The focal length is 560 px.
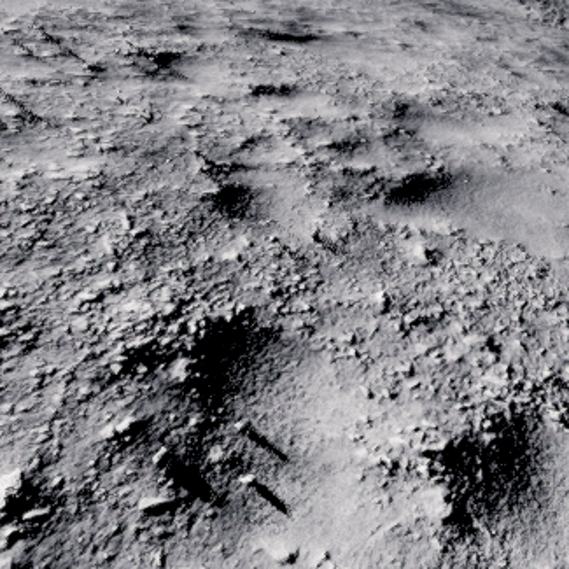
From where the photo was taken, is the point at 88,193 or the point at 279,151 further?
the point at 279,151

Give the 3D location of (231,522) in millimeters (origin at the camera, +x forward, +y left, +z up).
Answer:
(1495, 151, -679)

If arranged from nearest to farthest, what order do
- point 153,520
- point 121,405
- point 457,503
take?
point 153,520 → point 457,503 → point 121,405

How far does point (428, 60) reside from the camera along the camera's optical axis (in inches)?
296

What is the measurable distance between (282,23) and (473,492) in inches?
289

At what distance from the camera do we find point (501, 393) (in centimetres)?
220

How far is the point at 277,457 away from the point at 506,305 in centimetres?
159

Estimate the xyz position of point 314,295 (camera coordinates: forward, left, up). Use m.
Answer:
(2.57, -0.13, -0.07)

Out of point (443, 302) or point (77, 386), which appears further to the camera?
point (443, 302)

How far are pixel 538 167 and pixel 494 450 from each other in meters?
3.38

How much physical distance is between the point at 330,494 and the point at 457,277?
5.40ft

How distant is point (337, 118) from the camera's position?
4872mm

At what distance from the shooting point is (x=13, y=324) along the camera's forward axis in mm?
2046

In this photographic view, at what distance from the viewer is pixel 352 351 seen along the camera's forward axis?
2274 mm

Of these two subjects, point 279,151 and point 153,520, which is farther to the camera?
point 279,151

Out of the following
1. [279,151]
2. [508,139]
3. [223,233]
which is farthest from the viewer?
[508,139]

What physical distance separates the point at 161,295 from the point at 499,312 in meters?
1.58

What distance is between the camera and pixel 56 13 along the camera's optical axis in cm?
610

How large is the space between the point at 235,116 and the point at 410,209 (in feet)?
5.33

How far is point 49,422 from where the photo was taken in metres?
1.70

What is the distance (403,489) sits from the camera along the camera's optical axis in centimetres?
170

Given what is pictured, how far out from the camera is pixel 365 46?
7597 millimetres

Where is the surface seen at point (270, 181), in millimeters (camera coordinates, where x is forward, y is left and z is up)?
(3533, 90, 580)
